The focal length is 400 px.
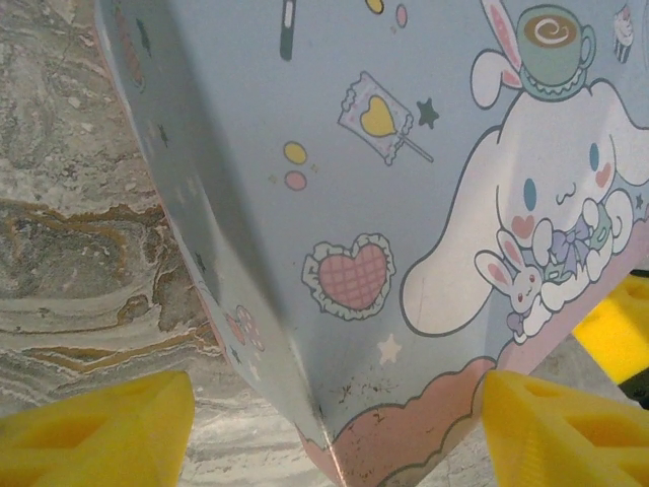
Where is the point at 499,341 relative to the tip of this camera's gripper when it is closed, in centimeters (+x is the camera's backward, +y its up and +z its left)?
(-0.2, 1.2, -4.0)

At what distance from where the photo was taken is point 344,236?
68 millimetres

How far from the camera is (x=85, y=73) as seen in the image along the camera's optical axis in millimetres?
109

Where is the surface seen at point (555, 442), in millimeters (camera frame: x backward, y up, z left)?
(-63, -32, -36)

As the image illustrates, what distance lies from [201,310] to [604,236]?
0.130 metres

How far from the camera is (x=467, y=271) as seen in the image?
8.7cm

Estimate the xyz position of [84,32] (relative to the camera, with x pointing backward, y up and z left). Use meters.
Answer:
(-0.108, 0.058, 0.067)

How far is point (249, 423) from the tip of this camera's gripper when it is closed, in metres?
0.065

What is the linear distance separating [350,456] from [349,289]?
0.103 feet

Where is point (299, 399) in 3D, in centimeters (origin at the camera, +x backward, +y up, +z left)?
(-7.3, -2.9, 0.5)

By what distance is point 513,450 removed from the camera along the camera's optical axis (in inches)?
3.03

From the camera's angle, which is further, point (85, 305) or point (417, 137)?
point (85, 305)

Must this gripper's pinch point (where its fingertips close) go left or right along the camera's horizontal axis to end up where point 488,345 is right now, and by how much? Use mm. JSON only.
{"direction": "right", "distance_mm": 36}

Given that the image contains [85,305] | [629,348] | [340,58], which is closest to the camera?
[340,58]

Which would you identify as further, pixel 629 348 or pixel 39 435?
pixel 629 348

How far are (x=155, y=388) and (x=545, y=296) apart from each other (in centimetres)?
9.7

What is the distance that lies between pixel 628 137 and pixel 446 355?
3.89 inches

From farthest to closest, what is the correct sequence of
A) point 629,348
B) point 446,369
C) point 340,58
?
point 629,348 > point 446,369 > point 340,58

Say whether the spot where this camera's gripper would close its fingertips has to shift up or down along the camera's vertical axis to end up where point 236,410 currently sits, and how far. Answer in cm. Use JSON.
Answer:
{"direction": "down", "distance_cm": 2.4}

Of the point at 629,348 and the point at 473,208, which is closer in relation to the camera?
the point at 473,208

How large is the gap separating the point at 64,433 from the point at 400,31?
0.310ft

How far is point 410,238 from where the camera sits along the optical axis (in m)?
0.077

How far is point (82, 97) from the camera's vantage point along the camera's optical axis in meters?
0.109

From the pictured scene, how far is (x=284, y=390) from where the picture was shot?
8.0 cm

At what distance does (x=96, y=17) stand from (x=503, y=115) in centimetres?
10.7

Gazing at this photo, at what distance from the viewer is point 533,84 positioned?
0.313 ft

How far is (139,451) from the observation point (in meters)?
0.070
